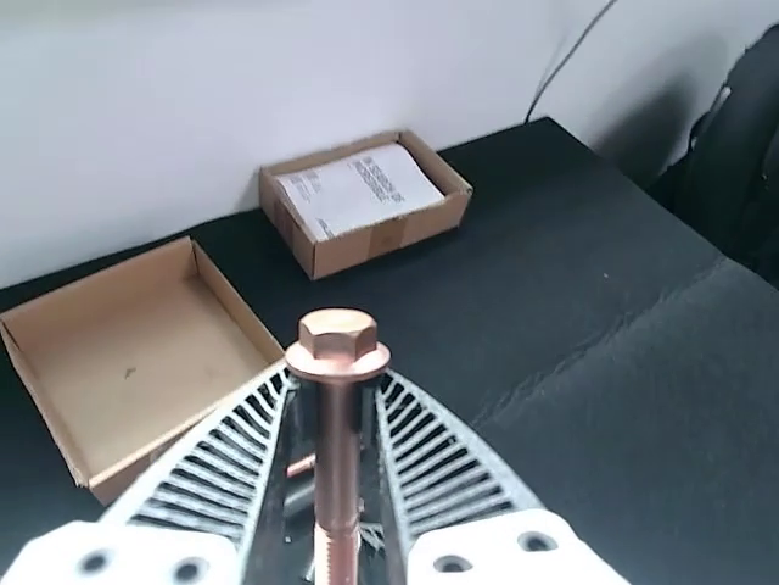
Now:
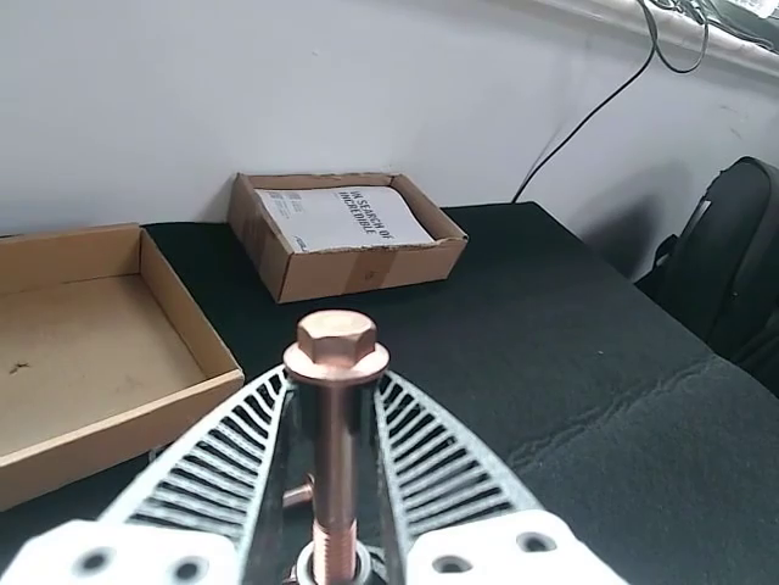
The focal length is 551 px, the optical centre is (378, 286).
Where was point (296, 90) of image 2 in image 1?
[299, 85]
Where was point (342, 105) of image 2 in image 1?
[344, 85]
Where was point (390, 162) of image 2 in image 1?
[396, 118]
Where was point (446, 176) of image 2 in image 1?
[455, 117]
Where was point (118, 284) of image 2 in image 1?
[185, 288]
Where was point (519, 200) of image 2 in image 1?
[532, 118]
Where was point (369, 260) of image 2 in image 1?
[383, 230]
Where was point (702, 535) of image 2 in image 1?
[683, 435]
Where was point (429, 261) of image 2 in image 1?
[438, 217]
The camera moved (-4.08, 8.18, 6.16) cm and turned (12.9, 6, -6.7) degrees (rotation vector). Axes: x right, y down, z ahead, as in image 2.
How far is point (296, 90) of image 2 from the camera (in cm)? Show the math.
Same point in image 1: (299, 85)
Lens distortion: small
With the camera's turn undone = (299, 85) rotated by (-12.9, -6, 6.7) degrees = (261, 204)
Parallax in y = 204 − 90 = 114 px
Pixels from centre = 204 − 286 = -82 px
Depth = (focal length × move down − pixels from centre × move ahead) ÷ parallax = (551 × 8.18 − (-82) × 6.16) ÷ 114 = (4507.18 − (-505.12)) ÷ 114 = 5012.3 ÷ 114 = 44.0 cm
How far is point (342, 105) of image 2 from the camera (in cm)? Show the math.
Same point in image 1: (344, 85)
Lens distortion: small
With the camera's turn undone = (344, 85) rotated by (-12.9, -6, 6.7) degrees = (305, 210)
Parallax in y = 210 − 105 = 105 px
Pixels from centre = 210 − 286 = -76 px
Depth = (focal length × move down − pixels from centre × move ahead) ÷ parallax = (551 × 8.18 − (-76) × 6.16) ÷ 105 = (4507.18 − (-468.16)) ÷ 105 = 4975.34 ÷ 105 = 47.4 cm
